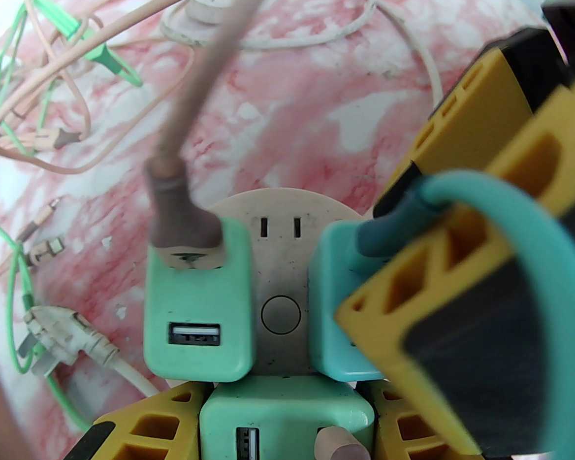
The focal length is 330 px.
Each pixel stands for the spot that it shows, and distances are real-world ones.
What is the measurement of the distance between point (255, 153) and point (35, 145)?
0.150 meters

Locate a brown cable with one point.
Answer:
(175, 175)

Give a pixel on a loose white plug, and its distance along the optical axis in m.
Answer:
(52, 338), 0.110 m

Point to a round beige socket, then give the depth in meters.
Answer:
(279, 234), 0.126 meters

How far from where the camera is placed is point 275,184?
0.165 metres

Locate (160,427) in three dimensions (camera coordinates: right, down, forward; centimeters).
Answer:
(-3.0, 4.8, 6.5)

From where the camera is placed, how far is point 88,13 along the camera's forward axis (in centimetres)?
21.8

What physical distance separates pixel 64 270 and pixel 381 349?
0.169 m

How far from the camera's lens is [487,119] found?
0.069 meters

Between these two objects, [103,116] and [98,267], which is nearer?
[98,267]

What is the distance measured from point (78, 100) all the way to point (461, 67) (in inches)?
11.04

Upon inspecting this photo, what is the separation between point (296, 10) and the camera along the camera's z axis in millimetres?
214

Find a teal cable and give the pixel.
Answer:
[495,195]

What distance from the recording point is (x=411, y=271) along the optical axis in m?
0.050

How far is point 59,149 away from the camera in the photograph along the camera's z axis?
16.9cm

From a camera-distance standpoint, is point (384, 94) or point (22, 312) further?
point (384, 94)

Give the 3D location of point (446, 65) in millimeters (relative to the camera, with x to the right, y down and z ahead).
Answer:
(119, -123, 204)

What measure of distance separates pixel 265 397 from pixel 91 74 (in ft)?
0.783

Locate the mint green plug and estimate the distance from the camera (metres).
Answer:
(283, 407), 0.064 metres

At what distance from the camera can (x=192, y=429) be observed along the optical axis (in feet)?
0.207

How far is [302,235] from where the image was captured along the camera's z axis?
0.126 meters

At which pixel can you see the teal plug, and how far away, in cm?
[333, 274], 7.6 cm

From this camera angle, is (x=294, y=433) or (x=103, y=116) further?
(x=103, y=116)
